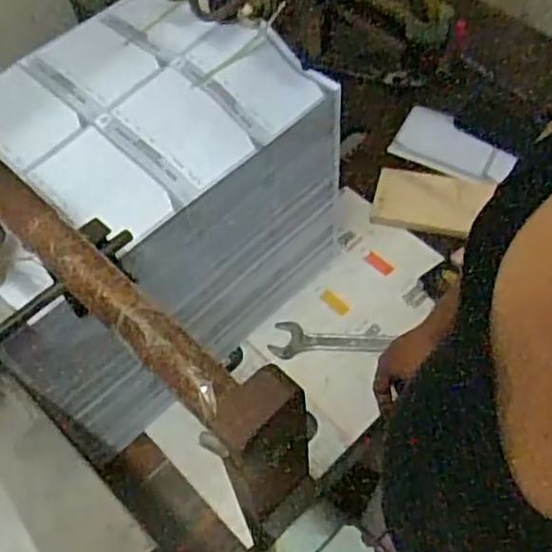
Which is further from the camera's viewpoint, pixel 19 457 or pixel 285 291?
pixel 285 291

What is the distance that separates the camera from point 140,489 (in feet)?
2.704

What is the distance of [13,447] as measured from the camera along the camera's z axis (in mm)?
555

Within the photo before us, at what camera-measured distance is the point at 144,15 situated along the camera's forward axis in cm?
77.7

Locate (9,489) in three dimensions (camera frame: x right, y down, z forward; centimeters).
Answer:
(-20.6, 16.5, 52.7)

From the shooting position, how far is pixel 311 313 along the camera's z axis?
94.5 cm

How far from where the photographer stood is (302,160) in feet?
2.525

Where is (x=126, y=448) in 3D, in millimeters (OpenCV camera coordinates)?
(-185, 213, 848)

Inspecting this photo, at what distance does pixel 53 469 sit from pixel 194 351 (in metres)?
0.247

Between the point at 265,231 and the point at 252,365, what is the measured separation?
0.676 ft

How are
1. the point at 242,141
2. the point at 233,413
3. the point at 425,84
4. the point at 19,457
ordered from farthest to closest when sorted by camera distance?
the point at 425,84, the point at 242,141, the point at 19,457, the point at 233,413

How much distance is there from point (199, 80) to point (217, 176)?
4.70 inches

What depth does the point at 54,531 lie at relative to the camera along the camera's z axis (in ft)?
1.686

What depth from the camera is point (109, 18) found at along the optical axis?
793 mm

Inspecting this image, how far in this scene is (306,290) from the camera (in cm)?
95.6

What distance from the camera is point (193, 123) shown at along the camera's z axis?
706mm

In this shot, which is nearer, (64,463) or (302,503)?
(302,503)

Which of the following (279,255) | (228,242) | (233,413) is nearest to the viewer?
(233,413)

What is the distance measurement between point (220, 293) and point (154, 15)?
0.323 meters

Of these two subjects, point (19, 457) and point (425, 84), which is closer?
point (19, 457)

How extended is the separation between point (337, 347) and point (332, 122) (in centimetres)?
30.4

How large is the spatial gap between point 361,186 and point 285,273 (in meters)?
0.285

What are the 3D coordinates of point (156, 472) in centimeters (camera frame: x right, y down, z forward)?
(-14.6, 24.2, 84.1)
